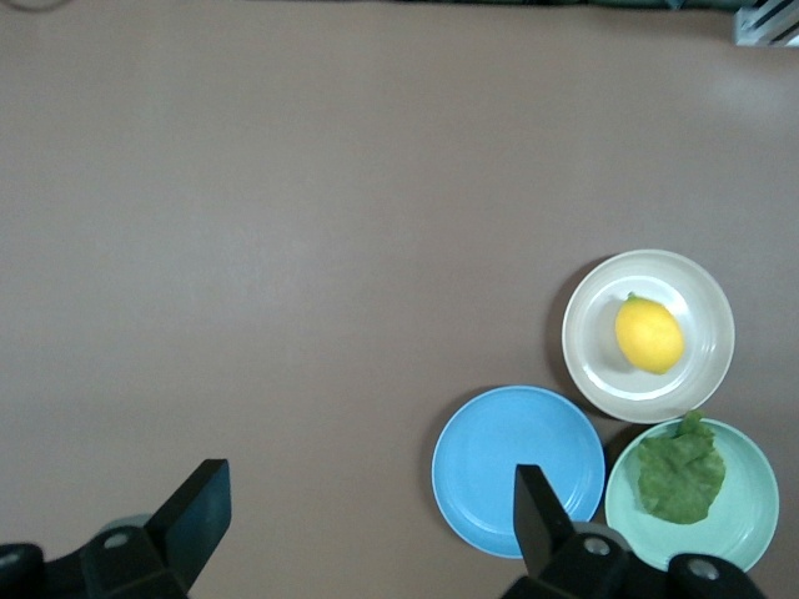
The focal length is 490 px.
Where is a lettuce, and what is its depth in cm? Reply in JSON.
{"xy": [683, 471], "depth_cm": 55.5}
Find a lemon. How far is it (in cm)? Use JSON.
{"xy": [651, 340], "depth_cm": 50.6}
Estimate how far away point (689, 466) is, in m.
0.556
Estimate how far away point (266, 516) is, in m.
0.577
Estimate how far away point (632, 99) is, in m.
0.576
